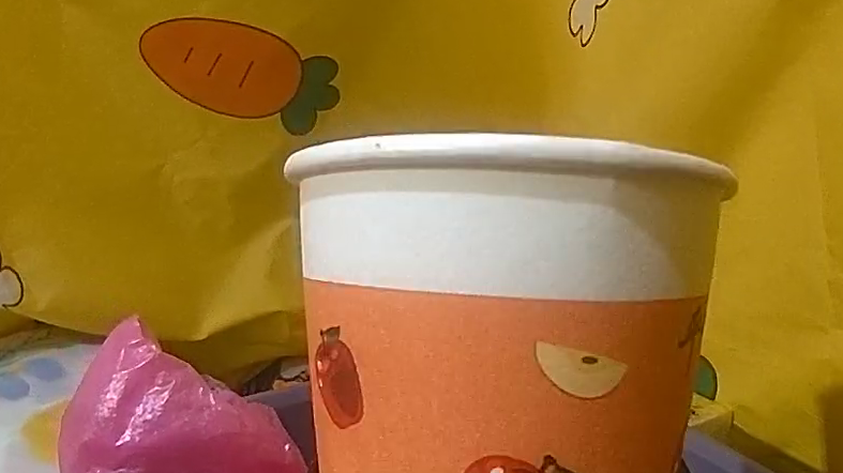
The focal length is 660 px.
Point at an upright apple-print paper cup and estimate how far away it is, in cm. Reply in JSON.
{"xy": [506, 424], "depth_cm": 7.6}
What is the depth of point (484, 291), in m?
0.07
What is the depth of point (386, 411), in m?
0.08
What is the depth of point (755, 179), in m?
0.33
